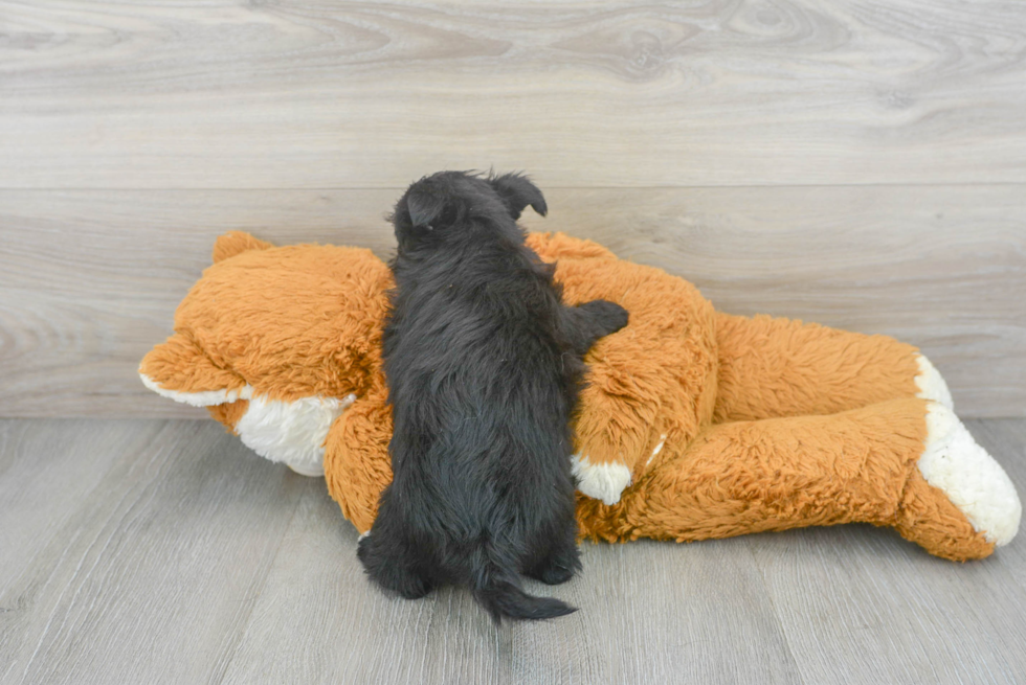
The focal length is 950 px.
Would you mind estimating how wide the stuffed fox toy at 636,420 is? Roughly is fine.
=> 198 mm
Does the black puppy at 481,401 have a width larger than 200 mm? Yes or no?
=> no
What's the distance between the stuffed fox toy at 636,420 and the black puppy at 481,401? Roughly is fine.
=> 119 mm
Looking at this photo, what's the depth of the stuffed fox toy at 636,420? Roughly is fine.
=> 658 mm
longest dimension the stuffed fox toy at 636,420
Roughly is fine.
=> 620 mm
